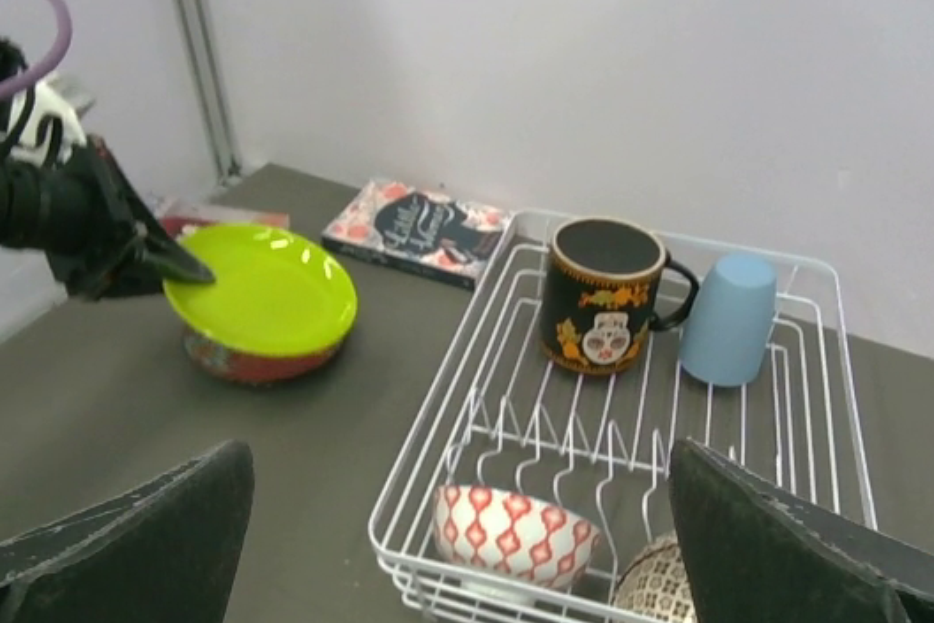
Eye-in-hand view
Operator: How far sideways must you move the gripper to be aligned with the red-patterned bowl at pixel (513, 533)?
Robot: Maybe 2.6cm right.
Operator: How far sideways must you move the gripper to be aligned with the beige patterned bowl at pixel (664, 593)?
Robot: Maybe 11.3cm right.
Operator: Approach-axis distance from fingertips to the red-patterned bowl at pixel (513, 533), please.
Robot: Roughly 10.6cm.
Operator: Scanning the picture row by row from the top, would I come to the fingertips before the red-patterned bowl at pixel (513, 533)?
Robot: Yes.
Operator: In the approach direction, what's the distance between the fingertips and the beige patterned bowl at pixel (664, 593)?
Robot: Approximately 7.4cm.
